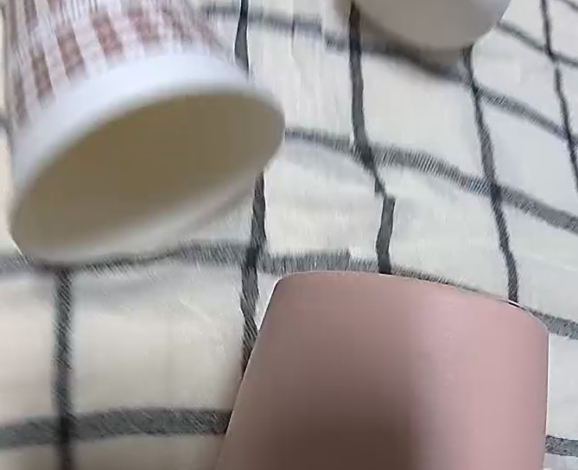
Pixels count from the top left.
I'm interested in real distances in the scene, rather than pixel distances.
The direct distance between the spot at [332, 139] and the spot at [564, 60] works out to sixteen centimetres.
The spot at [429, 376] and the spot at [574, 462] are sixteen centimetres apart.
Comparing how far the spot at [574, 462] and the spot at [564, 60] are from the camera, the nearer is the spot at [574, 462].
The range from the camera to the spot at [434, 303] is eight centimetres.
